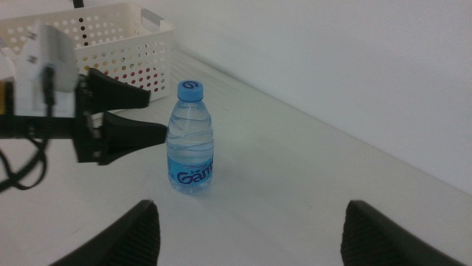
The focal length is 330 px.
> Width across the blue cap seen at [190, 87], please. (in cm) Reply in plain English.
About 2.9 centimeters.
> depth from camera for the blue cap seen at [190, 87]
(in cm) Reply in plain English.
Maybe 40.2 centimeters.
